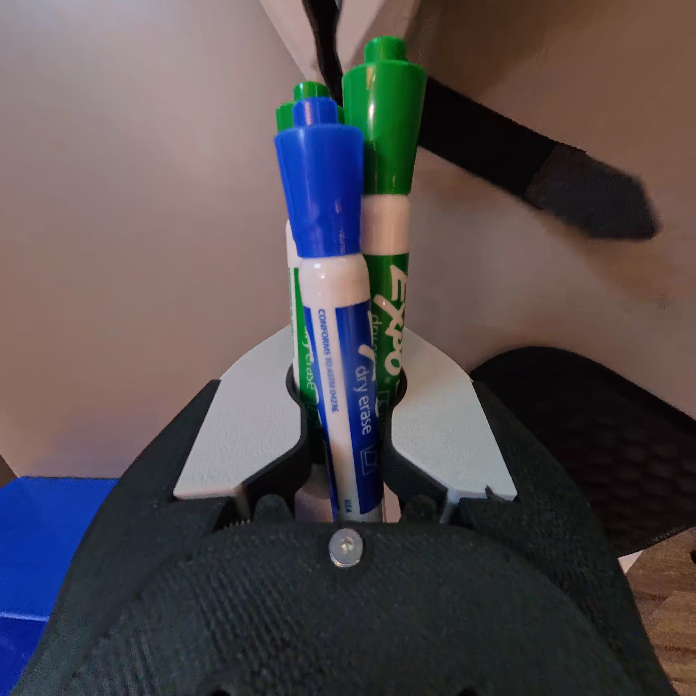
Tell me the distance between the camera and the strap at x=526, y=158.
It's roughly 12.8cm from the lens.
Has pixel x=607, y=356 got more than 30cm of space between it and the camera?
No.
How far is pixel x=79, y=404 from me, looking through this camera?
It's 22.9cm away.
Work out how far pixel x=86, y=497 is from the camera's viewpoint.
24.7cm.
